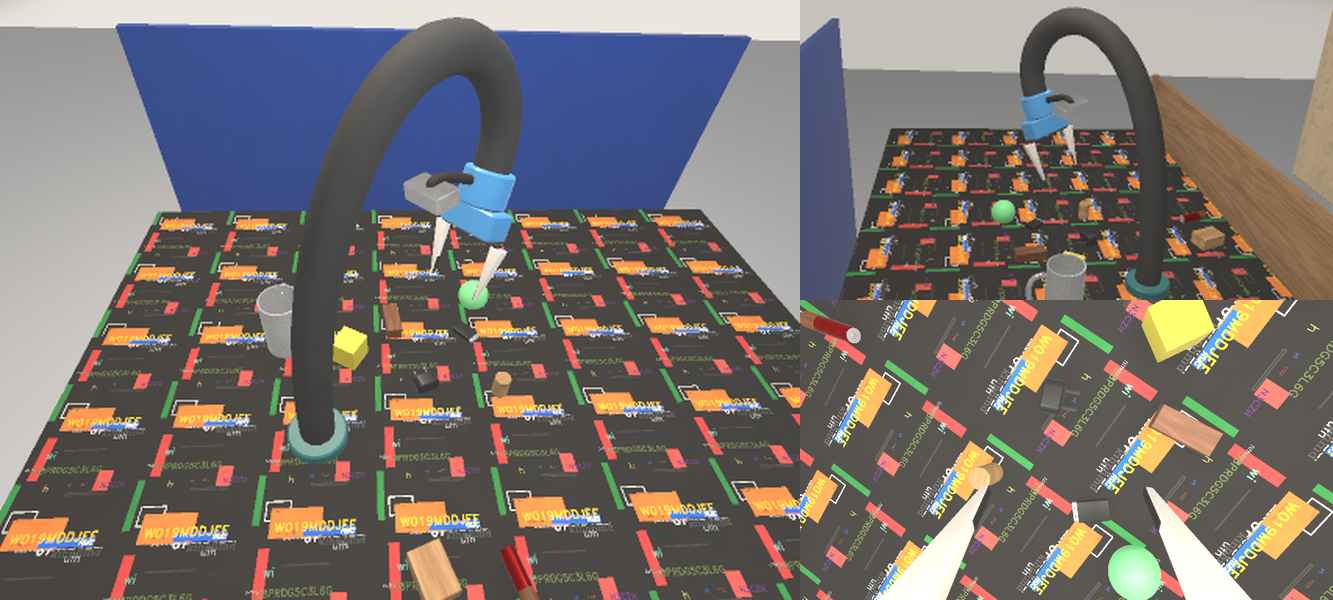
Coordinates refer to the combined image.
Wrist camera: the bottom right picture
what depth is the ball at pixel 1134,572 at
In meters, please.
It's about 0.269 meters away.
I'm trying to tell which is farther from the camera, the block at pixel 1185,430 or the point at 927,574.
The more distant is the block at pixel 1185,430.
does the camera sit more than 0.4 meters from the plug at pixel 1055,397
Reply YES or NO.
NO
